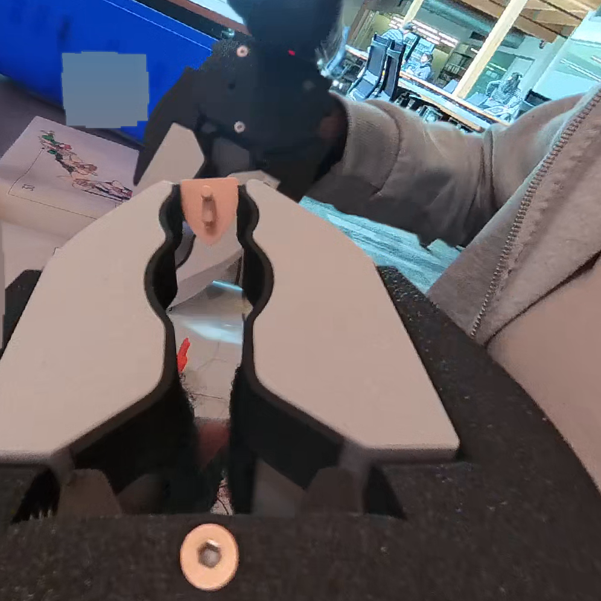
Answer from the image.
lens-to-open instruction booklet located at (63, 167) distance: 328 millimetres.
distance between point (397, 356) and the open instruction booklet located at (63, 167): 329 millimetres.
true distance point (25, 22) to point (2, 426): 437 millimetres.
